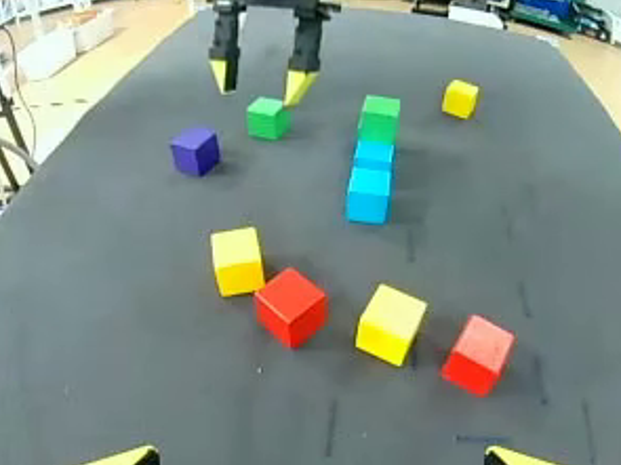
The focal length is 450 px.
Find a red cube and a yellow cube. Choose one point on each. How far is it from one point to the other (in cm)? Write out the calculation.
Red cube: pixel (481, 354), depth ≈ 23.5 cm
Yellow cube: pixel (392, 318), depth ≈ 24.7 cm
Offset across the image ≈ 5.2 cm
Depth offset = 24.7 − 23.5 = 1.2 cm
Total distance = √(offset across the image² + depth offset²) = √(5.2² + 1.2²) = 5.3 cm
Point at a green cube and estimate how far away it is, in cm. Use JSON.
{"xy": [377, 125], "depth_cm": 34.1}
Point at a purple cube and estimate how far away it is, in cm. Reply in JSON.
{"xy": [194, 150], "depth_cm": 34.4}
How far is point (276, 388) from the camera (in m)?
0.251
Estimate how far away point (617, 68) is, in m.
2.762
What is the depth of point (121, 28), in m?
2.755
